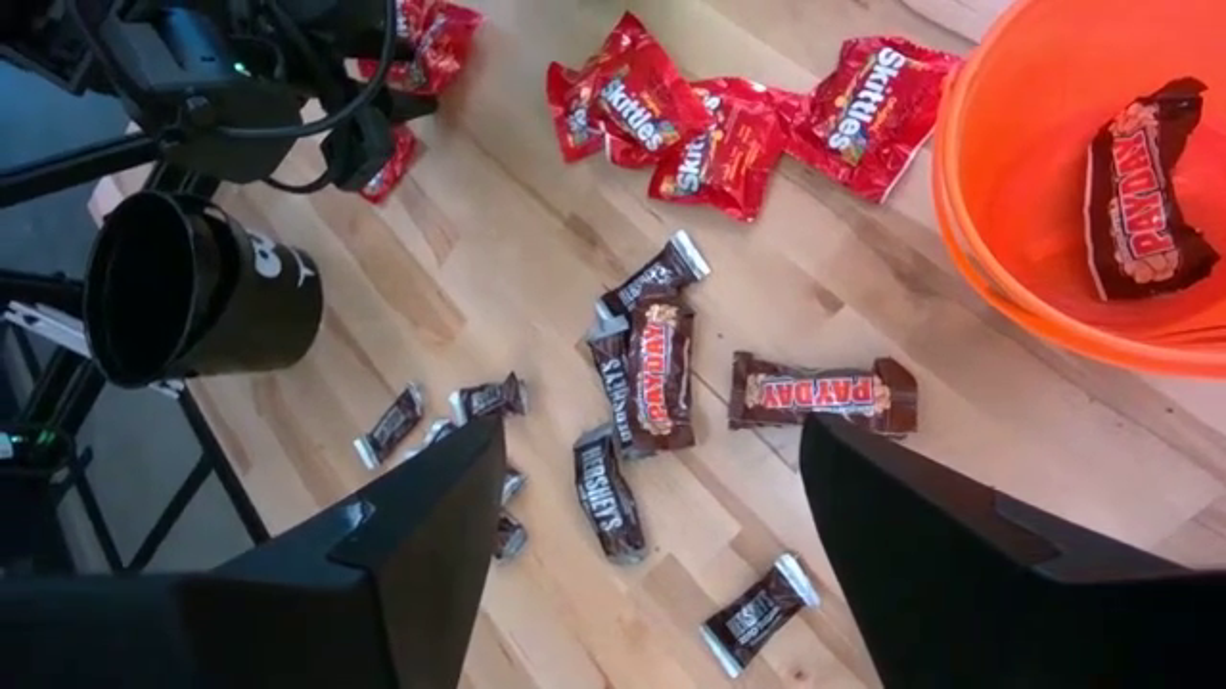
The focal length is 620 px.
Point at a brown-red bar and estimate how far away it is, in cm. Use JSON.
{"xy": [1142, 165], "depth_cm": 25.9}
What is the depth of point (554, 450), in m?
0.41
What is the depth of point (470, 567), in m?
0.09
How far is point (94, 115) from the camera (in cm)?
220.3
